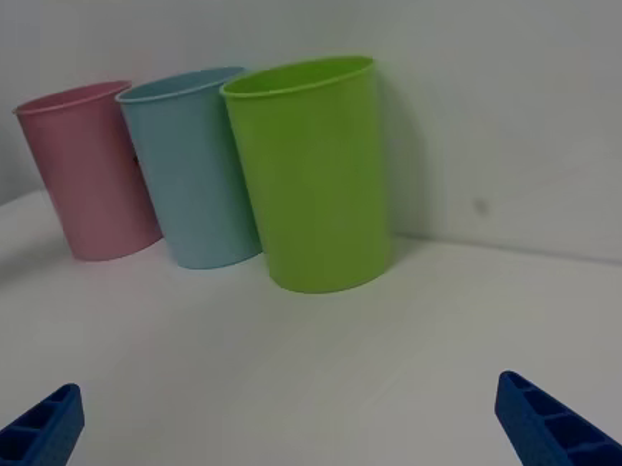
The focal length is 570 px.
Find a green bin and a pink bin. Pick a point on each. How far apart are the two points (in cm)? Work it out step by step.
Green bin: at (313, 155), depth ≈ 51.9 cm
Pink bin: at (85, 155), depth ≈ 69.9 cm
Offset in the image plane ≈ 27.6 cm
Depth offset = 69.9 − 51.9 = 18.0 cm
Total distance = √(offset in the image plane² + depth offset²) = √(27.6² + 18.0²) = 33.0 cm
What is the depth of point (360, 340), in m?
0.510
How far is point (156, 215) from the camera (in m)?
0.726
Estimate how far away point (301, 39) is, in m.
0.621
